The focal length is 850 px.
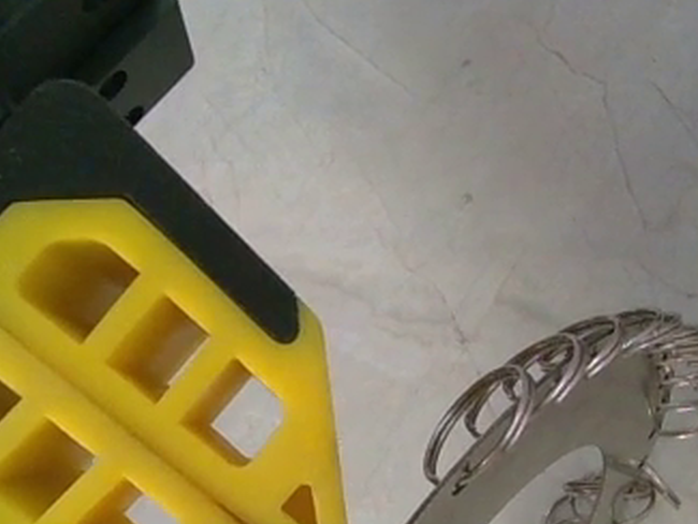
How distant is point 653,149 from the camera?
0.281 metres

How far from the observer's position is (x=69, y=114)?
0.298 feet

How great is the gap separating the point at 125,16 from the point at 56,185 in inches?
2.00

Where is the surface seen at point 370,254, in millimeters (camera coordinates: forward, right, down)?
(311, 8, -2)

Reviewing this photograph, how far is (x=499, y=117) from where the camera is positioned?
1.031 ft

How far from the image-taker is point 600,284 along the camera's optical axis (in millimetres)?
267

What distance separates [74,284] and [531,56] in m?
0.257

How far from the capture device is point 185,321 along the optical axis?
0.099 metres

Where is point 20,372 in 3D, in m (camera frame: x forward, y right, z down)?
(0.090, -0.036, 0.012)

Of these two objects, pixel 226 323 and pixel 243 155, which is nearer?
pixel 226 323

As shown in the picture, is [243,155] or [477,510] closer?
[477,510]

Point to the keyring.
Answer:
(576, 359)

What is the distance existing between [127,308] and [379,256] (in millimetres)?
218

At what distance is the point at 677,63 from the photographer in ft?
0.960

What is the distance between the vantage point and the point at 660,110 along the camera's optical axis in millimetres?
287

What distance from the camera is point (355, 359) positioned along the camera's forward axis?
29.3cm

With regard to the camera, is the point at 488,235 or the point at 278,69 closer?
the point at 488,235
